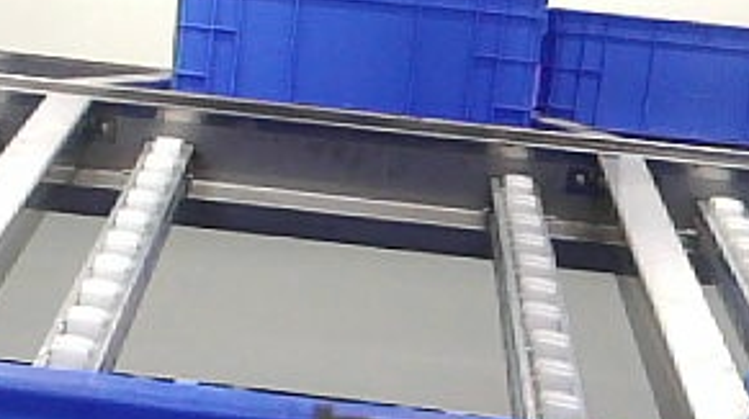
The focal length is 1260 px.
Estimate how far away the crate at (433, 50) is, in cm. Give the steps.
Real size ≈ 37.4 cm
Edge pixels: (177, 23), (536, 59)
Apparent size = sqrt((536 - 177)^2 + (59 - 23)^2) = 361 px
Distance = focal length * real size / apparent size = 1260 * 37.4 / 361 = 130.5 cm
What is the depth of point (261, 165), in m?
1.03
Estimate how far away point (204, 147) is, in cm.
102.9
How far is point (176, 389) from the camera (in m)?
0.42
